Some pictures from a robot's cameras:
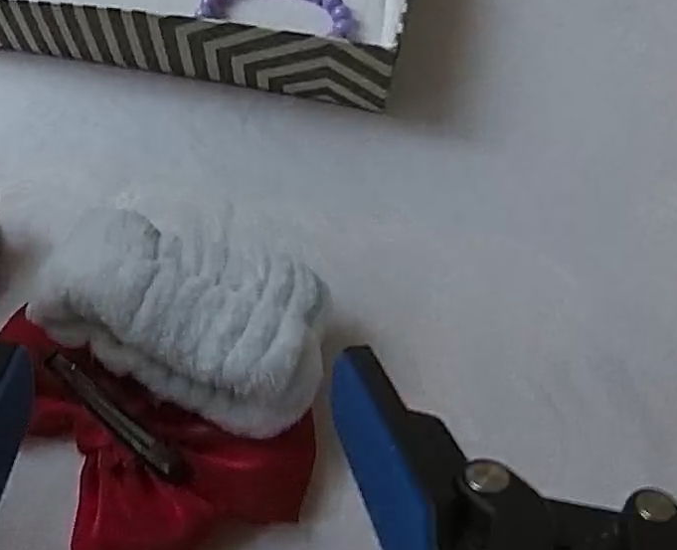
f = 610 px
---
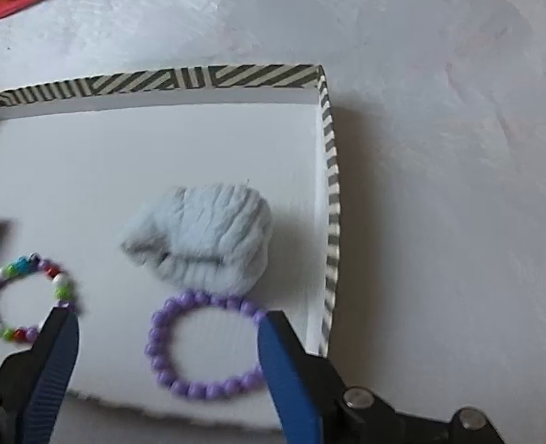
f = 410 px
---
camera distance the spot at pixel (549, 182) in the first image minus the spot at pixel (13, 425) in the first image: 144 millimetres.
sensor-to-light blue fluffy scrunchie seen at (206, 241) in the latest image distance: 197 millimetres.
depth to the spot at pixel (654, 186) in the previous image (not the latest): 243 millimetres.
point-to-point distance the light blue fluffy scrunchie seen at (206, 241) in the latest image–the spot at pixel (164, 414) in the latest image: 94 millimetres.
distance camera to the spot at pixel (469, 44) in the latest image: 305 millimetres.
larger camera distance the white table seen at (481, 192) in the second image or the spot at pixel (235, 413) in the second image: The white table seen at (481, 192) in the second image.
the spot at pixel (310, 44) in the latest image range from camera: 305 millimetres.
